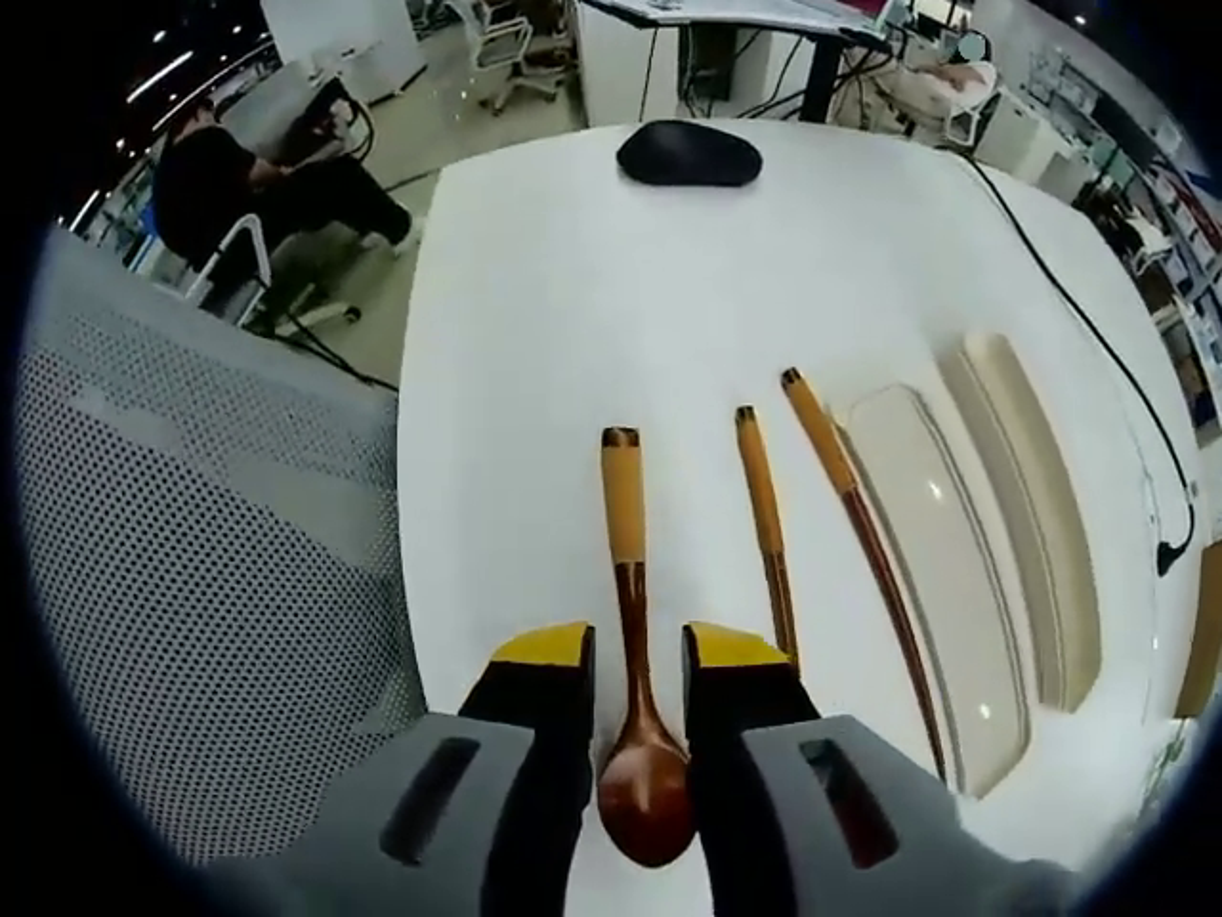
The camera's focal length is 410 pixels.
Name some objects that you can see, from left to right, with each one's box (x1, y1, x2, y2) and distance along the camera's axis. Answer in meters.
black computer mouse: [617, 120, 762, 187], 0.217 m
brown wooden chopstick: [735, 405, 800, 672], 0.156 m

